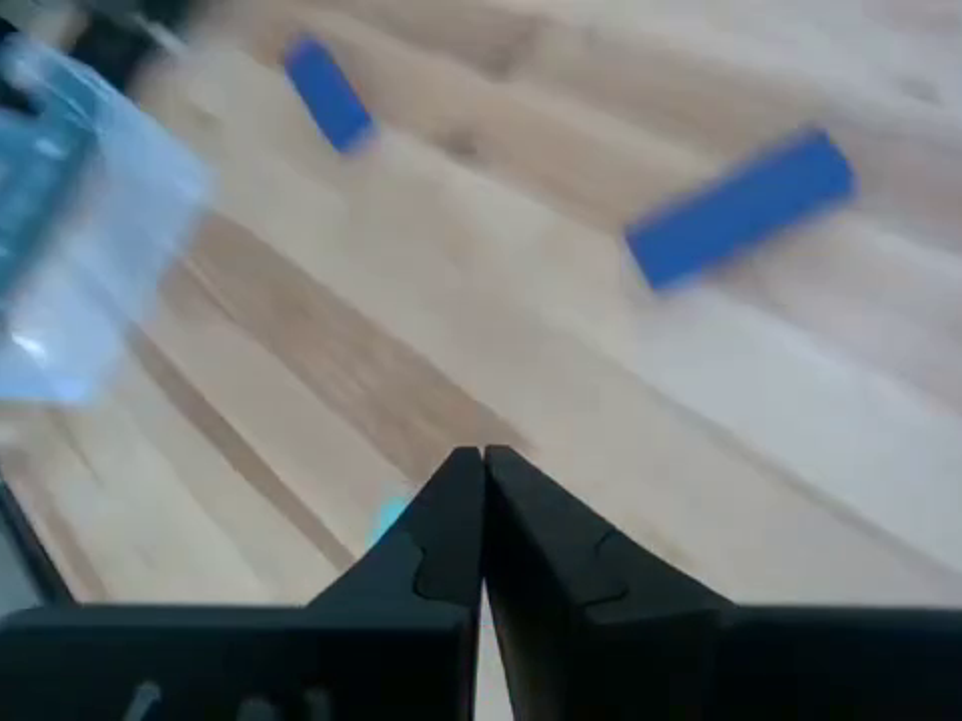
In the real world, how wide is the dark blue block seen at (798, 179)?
1.1 inches.
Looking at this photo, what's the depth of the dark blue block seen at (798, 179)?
8.9 inches.
